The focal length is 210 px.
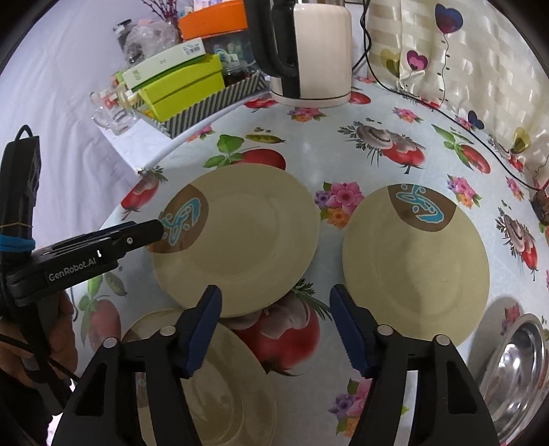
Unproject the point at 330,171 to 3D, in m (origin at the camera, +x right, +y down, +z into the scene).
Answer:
(0.059, -0.065, 0.209)

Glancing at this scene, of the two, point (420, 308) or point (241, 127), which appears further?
point (241, 127)

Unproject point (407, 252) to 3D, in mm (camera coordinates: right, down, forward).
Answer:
(109, 15, 147)

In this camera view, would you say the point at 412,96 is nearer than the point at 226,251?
No

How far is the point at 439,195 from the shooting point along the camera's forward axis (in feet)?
0.51

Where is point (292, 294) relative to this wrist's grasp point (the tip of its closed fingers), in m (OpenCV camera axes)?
(0.013, 0.009, 0.024)

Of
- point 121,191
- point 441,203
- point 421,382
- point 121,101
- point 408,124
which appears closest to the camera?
point 421,382

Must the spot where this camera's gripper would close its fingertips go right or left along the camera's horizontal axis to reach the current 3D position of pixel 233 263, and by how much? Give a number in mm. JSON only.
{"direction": "left", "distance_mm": 33}

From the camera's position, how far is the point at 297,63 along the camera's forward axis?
0.738ft

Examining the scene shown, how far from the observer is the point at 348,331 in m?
0.07

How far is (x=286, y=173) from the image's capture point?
0.620 ft

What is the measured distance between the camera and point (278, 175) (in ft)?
0.62

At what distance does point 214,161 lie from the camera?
0.800 feet

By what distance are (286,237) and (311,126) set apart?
18.1 cm

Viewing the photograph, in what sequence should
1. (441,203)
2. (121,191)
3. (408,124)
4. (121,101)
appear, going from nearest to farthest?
(441,203), (408,124), (121,101), (121,191)

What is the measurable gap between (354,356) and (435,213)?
161 millimetres

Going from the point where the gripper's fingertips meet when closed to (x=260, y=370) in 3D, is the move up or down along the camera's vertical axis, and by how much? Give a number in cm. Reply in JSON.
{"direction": "down", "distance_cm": 5.1}

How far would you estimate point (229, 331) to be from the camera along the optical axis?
0.430 ft

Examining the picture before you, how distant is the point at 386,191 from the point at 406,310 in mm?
101

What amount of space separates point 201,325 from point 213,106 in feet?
1.17

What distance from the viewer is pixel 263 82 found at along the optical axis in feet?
1.13

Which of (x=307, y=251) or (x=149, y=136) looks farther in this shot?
(x=149, y=136)

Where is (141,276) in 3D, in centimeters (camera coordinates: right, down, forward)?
(-13.2, 4.3, 17.9)

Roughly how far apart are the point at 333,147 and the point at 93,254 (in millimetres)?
250

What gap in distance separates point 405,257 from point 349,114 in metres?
0.23

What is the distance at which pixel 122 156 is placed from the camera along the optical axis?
0.32m

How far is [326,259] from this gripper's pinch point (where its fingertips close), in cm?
5.5
